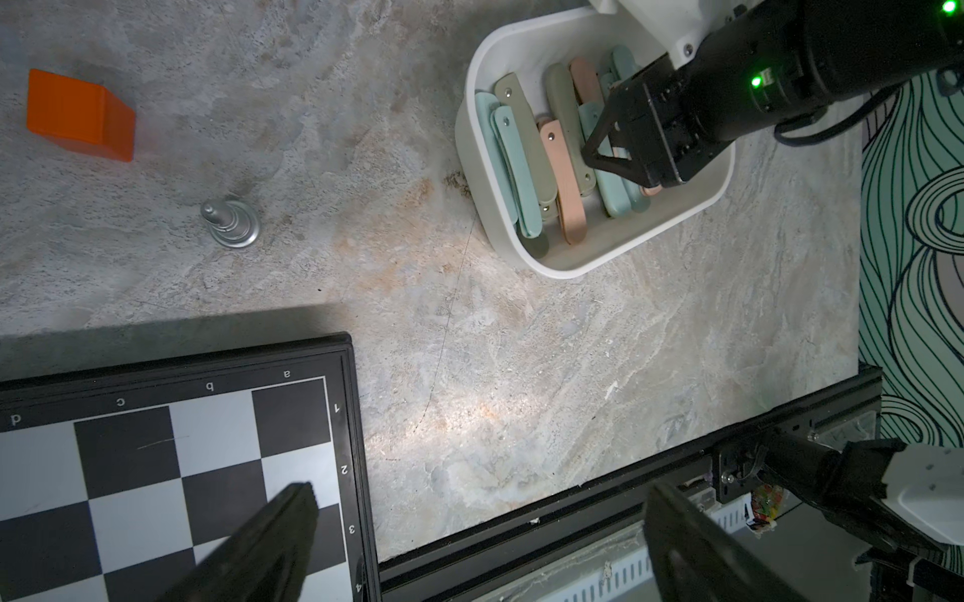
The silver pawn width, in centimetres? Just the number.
3.1
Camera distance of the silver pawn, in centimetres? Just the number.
19.5
